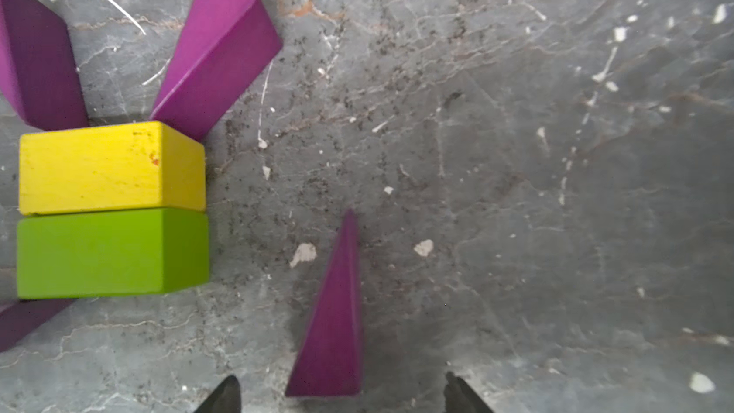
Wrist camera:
The yellow block near (132, 166) width?
Options: 0.5 inches | 1.1 inches
1.1 inches
What's the distance from my viewpoint to the yellow block near (132, 166)?
Options: 1.9 inches | 0.9 inches | 4.2 inches
4.2 inches
Exceeds 2 inches in width: the green brick near (140, 251)?
Options: Yes | No
No
Estimate the distance from the camera to the green brick near (140, 251).
Options: 8.9 inches | 4.1 inches
4.1 inches
